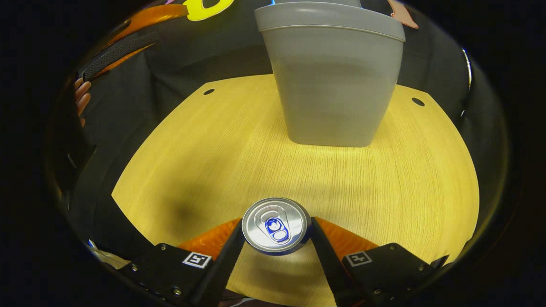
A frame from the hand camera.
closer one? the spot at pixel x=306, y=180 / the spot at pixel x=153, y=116 The spot at pixel x=306, y=180
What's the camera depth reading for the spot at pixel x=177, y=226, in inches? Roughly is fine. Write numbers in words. Seven inches
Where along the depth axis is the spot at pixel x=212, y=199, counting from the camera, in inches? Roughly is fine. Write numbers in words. Eight inches
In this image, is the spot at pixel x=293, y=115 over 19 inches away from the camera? No
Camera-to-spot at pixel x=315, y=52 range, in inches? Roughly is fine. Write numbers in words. Five inches
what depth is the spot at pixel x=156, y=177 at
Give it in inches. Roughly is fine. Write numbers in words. Ten inches
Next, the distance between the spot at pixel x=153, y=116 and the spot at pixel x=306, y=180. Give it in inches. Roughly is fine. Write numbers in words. Forty-two inches
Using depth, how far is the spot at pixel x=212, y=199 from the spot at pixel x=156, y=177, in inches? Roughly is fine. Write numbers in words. Seven inches
